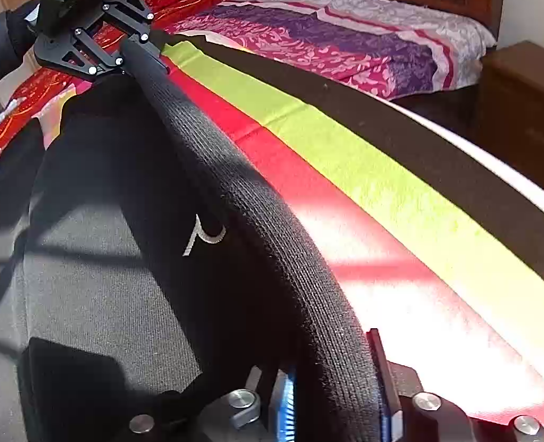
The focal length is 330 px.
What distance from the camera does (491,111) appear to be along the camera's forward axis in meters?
0.85

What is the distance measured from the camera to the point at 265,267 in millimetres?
104

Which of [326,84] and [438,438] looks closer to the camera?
[438,438]

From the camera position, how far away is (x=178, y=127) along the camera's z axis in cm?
13.7

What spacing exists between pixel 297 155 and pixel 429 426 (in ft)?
0.59

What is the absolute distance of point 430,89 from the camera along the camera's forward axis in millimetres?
772

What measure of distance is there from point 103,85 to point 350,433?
1.208 feet

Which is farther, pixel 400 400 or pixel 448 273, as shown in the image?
pixel 448 273

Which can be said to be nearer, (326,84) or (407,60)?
(326,84)

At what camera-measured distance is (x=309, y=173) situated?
0.653 ft

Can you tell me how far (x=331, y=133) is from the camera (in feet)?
0.72

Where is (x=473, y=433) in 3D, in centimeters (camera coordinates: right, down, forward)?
(4.2, 4.6, 5.0)

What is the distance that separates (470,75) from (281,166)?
0.96 m

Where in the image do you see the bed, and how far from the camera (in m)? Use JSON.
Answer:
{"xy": [436, 183], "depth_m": 0.170}

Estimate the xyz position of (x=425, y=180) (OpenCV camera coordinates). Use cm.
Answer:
(8.7, -2.5, 17.4)

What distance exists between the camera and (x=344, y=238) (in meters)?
0.16

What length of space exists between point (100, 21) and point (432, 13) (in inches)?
49.11

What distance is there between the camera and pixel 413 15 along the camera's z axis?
3.390ft
